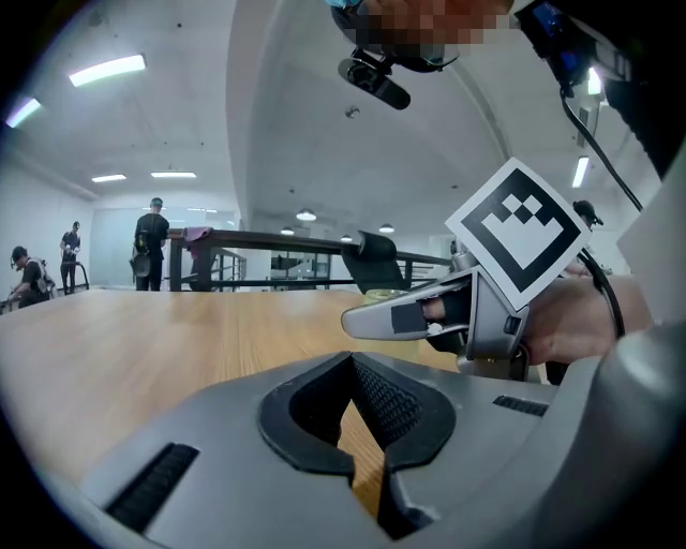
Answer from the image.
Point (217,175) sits 305.6 centimetres from the camera.
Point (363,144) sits 269.7 centimetres from the camera.
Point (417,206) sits 501.4 centimetres from the camera.
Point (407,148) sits 271.9 centimetres from the camera.
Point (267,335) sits 26.5 centimetres from the camera.
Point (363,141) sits 261.0 centimetres from the camera.
